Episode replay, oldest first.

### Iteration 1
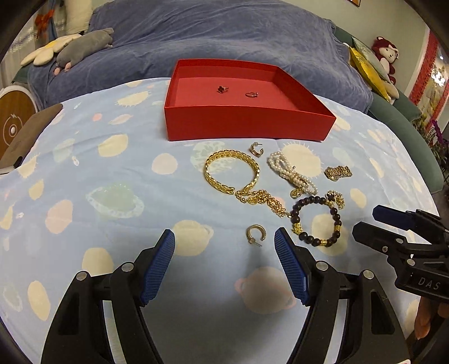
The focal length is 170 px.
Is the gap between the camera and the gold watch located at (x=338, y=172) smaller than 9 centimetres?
no
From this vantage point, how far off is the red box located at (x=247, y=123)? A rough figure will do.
about 20 centimetres

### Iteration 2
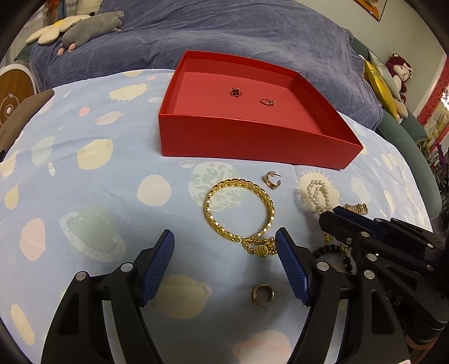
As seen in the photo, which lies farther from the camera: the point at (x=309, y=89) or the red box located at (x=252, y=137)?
the point at (x=309, y=89)
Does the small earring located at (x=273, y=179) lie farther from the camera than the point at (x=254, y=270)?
yes
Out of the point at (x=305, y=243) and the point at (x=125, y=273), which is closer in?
the point at (x=125, y=273)
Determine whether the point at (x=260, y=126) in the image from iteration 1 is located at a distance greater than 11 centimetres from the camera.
yes
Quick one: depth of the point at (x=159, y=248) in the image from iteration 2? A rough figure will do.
about 9 centimetres

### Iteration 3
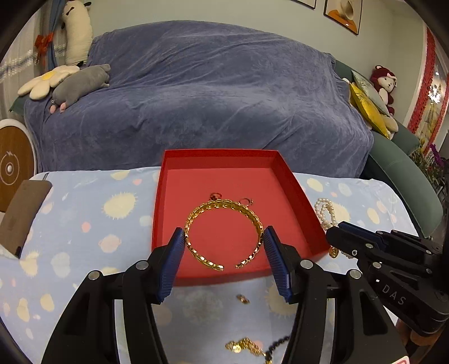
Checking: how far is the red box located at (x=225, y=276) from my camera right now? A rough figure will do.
about 18 centimetres
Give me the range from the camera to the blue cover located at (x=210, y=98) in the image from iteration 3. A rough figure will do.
about 70 centimetres
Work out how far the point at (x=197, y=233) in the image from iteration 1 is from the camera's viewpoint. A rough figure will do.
about 14 centimetres
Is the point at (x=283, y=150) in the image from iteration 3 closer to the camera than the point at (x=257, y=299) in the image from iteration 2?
no
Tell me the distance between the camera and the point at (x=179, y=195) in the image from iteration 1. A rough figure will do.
about 16 centimetres
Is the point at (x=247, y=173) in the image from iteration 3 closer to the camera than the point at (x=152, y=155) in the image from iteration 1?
no
